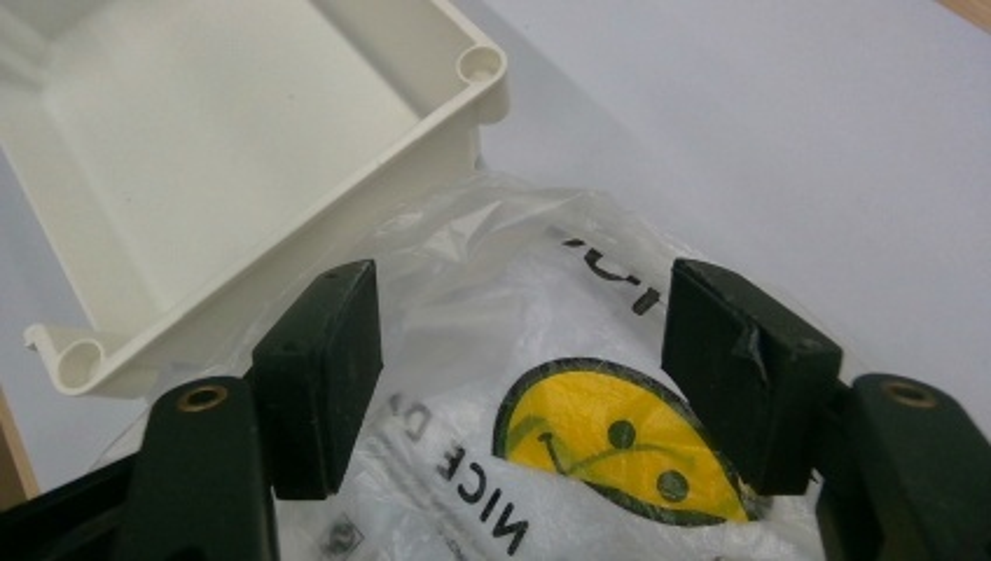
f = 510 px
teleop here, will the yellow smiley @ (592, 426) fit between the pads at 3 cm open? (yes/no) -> no
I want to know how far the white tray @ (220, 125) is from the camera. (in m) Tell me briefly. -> Seen from the camera, the white tray @ (220, 125) lies at a depth of 0.292 m.
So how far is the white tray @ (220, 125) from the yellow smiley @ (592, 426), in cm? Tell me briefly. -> From the white tray @ (220, 125) to the yellow smiley @ (592, 426) it is 26.2 cm.
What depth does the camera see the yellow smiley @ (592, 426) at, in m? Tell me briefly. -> In camera coordinates, the yellow smiley @ (592, 426) has a depth of 0.216 m.
